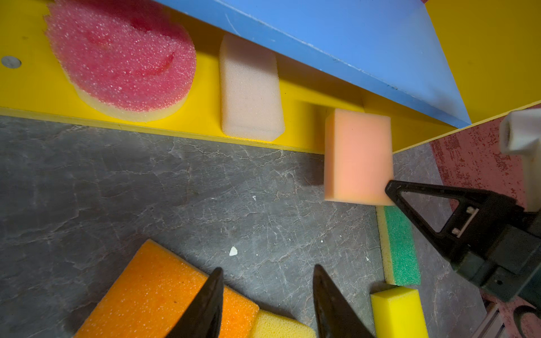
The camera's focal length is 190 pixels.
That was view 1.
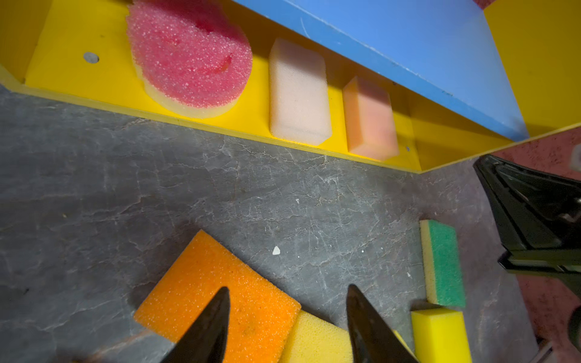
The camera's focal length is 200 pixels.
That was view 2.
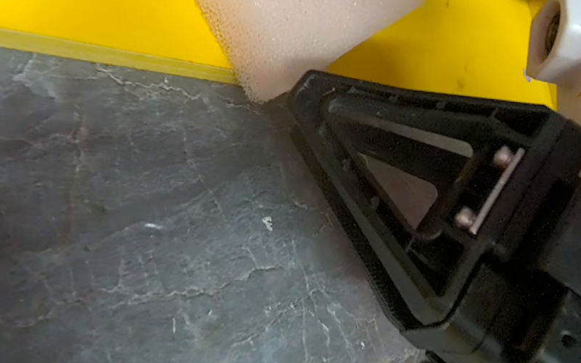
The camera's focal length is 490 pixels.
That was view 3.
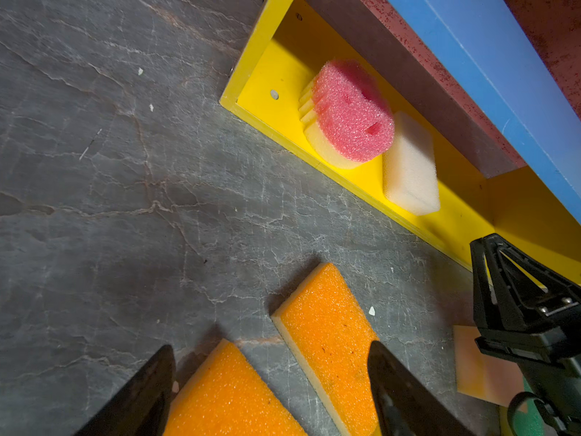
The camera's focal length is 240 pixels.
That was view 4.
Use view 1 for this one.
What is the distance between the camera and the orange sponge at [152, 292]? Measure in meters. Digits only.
0.143
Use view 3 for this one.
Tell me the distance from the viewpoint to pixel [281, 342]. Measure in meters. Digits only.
0.197
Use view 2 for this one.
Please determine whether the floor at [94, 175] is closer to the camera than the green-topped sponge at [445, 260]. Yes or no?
Yes
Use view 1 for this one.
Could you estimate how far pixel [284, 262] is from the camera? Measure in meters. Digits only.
0.224
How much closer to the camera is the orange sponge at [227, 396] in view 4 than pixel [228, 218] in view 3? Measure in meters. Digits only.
0.049
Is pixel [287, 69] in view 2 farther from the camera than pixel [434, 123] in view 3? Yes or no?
Yes
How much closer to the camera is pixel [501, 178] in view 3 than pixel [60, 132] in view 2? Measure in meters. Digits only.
0.026
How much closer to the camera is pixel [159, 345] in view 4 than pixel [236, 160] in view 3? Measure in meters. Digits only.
0.053
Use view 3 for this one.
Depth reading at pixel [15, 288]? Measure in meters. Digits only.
0.148
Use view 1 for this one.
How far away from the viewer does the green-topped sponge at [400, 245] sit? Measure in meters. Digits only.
0.314
